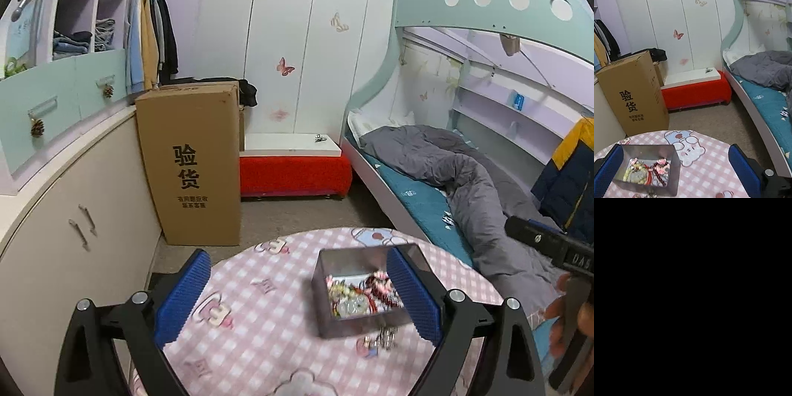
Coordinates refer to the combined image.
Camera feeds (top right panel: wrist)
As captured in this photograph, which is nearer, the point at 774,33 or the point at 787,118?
the point at 787,118

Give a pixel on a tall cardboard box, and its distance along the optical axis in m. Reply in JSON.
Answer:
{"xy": [636, 97], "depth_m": 1.026}

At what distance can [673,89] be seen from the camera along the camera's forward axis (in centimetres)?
139.4

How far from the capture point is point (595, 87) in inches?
34.58

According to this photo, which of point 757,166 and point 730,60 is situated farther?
point 730,60

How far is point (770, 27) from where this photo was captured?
4.519 feet

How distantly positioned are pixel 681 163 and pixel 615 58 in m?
1.42

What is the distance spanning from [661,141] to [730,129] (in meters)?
1.05

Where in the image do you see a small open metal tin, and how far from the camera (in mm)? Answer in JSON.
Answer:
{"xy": [671, 182], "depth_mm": 198}

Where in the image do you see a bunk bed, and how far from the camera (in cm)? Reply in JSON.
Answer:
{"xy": [764, 102], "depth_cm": 86.2}

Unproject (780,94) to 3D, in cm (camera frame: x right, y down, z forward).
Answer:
(73.5, -5.3, 91.5)

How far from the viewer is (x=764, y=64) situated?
116.6 centimetres

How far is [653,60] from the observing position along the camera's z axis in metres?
1.28

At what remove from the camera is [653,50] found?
4.075 ft

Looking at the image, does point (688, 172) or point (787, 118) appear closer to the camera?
point (688, 172)

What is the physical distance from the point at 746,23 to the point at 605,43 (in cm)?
167.0

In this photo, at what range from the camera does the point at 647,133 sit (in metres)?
0.38

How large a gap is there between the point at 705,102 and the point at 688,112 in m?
0.24

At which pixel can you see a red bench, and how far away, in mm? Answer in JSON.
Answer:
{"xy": [695, 95], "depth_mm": 1464}

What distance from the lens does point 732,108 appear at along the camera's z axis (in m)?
1.53

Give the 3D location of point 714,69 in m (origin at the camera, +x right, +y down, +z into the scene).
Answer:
(0.265, -0.373, 1.597)
